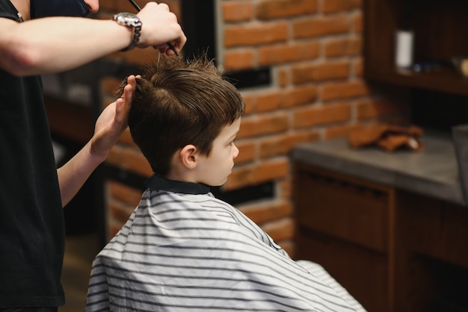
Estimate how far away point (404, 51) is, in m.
3.191
